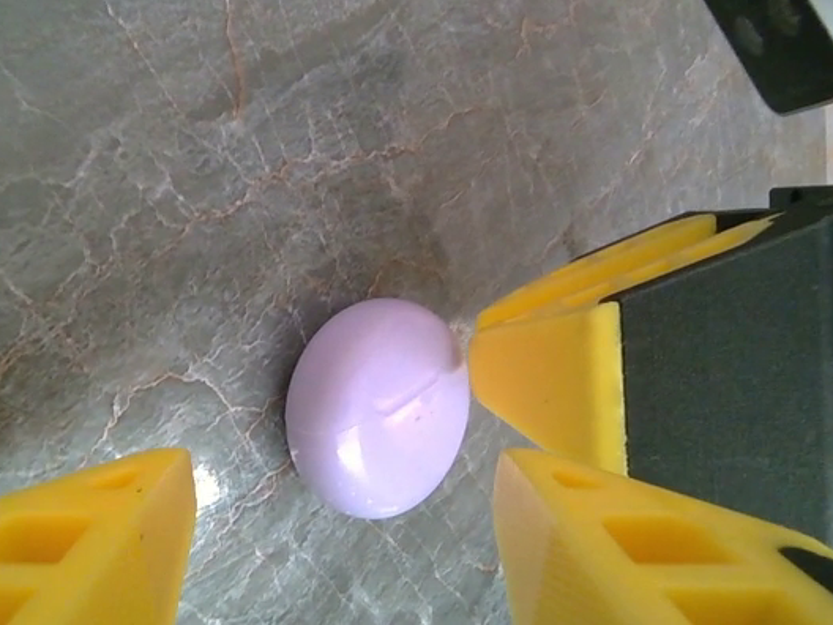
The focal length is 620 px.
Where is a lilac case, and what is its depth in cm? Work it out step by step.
Location: (377, 409)
Edges: (378, 299), (378, 518)
Size in the image = 518 - 299 = 219 px
Real size ≈ 4.7 cm
Distance = focal length · real size / size in the image = 620 · 4.7 / 219 = 13.3 cm
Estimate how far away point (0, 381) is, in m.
0.102
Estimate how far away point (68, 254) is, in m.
0.108
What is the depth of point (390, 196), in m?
0.159
